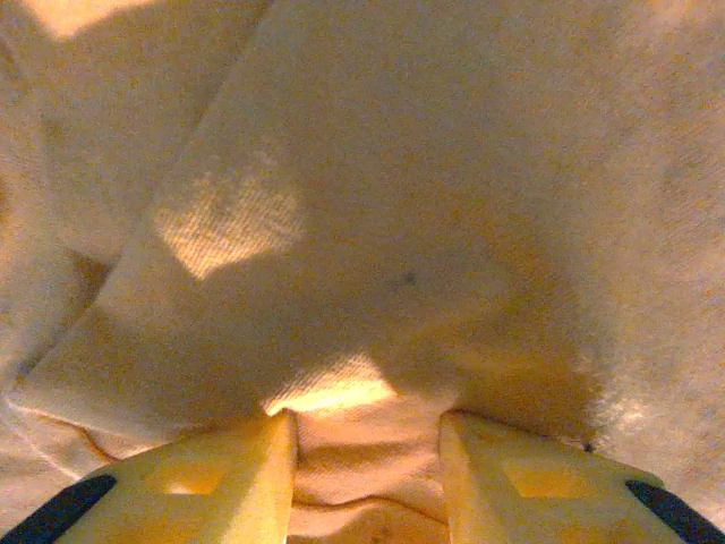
Tell me how far into the scene the point at (602, 351) sits, measured from the camera. Measure in mm. Roughly is fine. Tell me briefly.
Depth: 79 millimeters.
Find the real distance, not the image one, between the point at (377, 368) and the yellow cloth seen at (363, 464). Measure in mm. Roughly is fine. Answer in a sentence.
It comes to 27 millimeters.
Camera-to-yellow cloth seen at (363, 464) range? Measure in mm. Roughly is fine. Answer in a sentence.
The camera is 97 millimeters from the yellow cloth seen at (363, 464).
What is the depth value of the point at (496, 330)? Measure in mm. Roughly is fine. Tell me briefly.
Somewhere near 81 millimeters.
